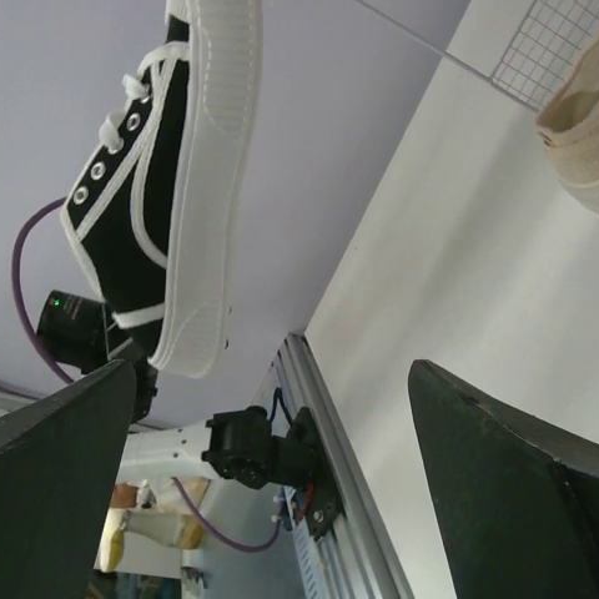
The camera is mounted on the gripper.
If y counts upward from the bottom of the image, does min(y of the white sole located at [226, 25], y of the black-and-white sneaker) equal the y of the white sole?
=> no
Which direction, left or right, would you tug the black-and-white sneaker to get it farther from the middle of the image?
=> left
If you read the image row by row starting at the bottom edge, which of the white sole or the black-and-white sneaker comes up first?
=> the black-and-white sneaker
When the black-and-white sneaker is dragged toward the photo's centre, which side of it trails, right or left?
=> left
